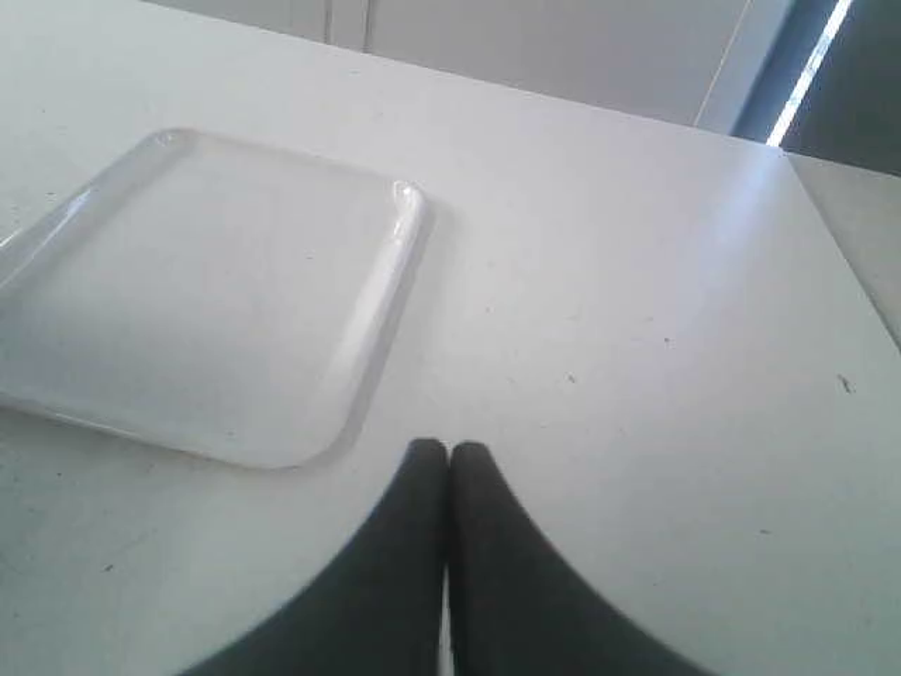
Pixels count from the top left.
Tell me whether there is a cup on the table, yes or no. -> No, there is no cup on the table.
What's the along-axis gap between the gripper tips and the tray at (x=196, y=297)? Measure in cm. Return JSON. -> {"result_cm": 25.0}
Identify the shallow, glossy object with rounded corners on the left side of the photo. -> It is a white tray.
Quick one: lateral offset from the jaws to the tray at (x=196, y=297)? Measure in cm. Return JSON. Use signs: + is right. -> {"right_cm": -13.1}
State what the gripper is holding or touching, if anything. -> Nothing
